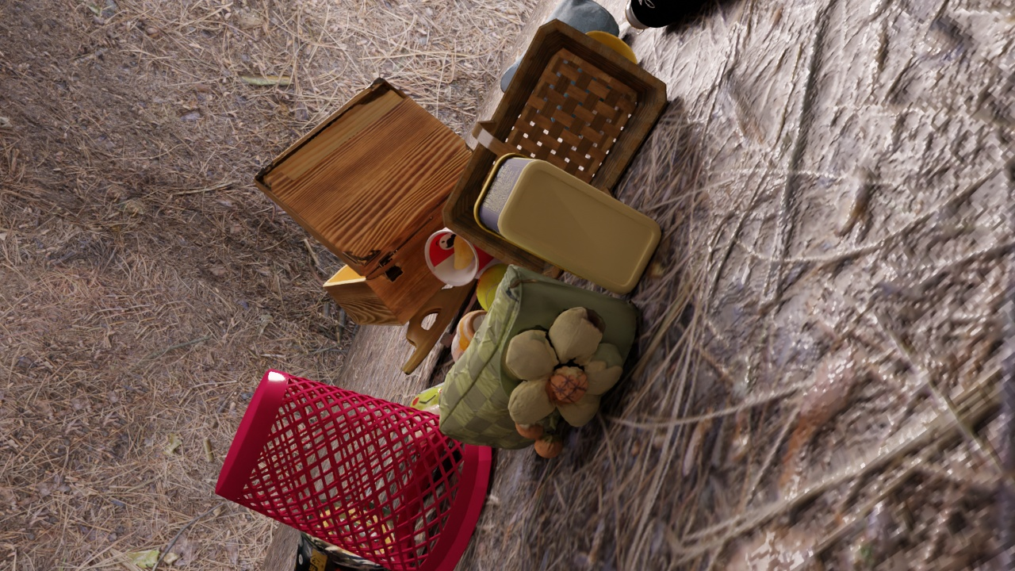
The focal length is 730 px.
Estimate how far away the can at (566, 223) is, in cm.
62.0
